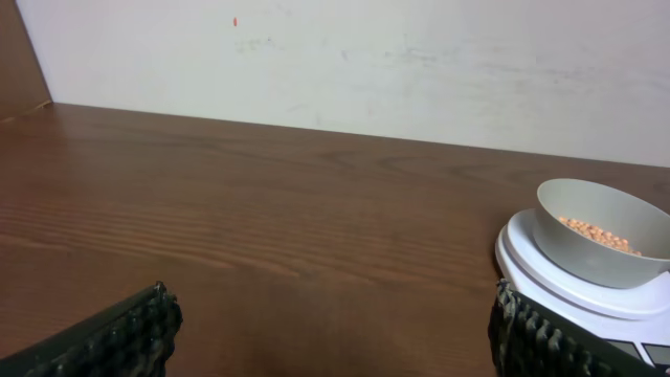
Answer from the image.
> the scale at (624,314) relative to the jaws, all three axes please
[cm] Digits only. Positive means right and up and forward.
[23.4, -14.1, 13.1]
> Fingertips to the bowl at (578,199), what's the distance? [cm] Digits only.
35.6
